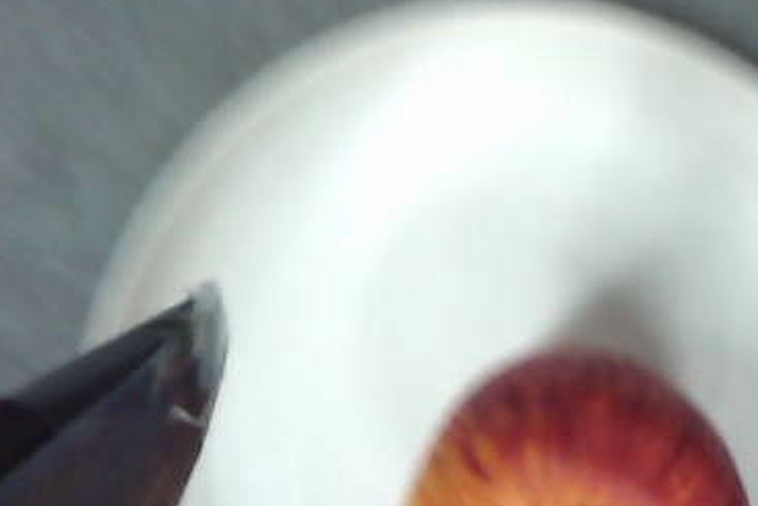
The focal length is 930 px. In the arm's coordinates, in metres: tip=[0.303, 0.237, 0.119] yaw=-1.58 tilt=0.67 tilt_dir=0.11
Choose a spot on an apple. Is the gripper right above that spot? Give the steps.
Apple: at (579, 469)
Spot straight below the gripper: (541, 342)
Offset right in the image ≈ 0.007 m
Offset up in the image ≈ -0.022 m
Image right, in the arm's axes = (cos(yaw), sin(yaw)) = (cos(-1.58), sin(-1.58)) = (-0.009, -1.000)
Image up, in the arm's axes = (-sin(yaw), cos(yaw)) = (1.000, -0.009)
Move = offset right × image right + offset up × image up = 0.007 × (-0.009, -1.000) + (-0.022) × (1.000, -0.009) = (-0.022, -0.007) m
Goal = tip + move = (0.303, 0.237) + (-0.022, -0.007) = (0.281, 0.230) m
Length of the move = √((-0.022)² + (-0.007)²) = 0.023 m
Lined up (within 0.02 m)? 0.023 ≥ 0.02, so no
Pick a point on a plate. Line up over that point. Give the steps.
Plate: at (474, 180)
Spot straight below the gripper: (541, 342)
Offset right in the image ≈ -0.021 m
Offset up in the image ≈ 0.045 m
Image right, in the arm's axes = (cos(yaw), sin(yaw)) = (cos(-1.58), sin(-1.58)) = (-0.009, -1.000)
Image up, in the arm's axes = (-sin(yaw), cos(yaw)) = (1.000, -0.009)
Move = offset right × image right + offset up × image up = -0.021 × (-0.009, -1.000) + 0.045 × (1.000, -0.009) = (0.045, 0.021) m
Goal = tip + move = (0.303, 0.237) + (0.045, 0.021) = (0.348, 0.258) m
Length of the move = √(0.045² + 0.021²) = 0.050 m
Lined up already (within 0.02 m)? 0.050 ≥ 0.02, so no
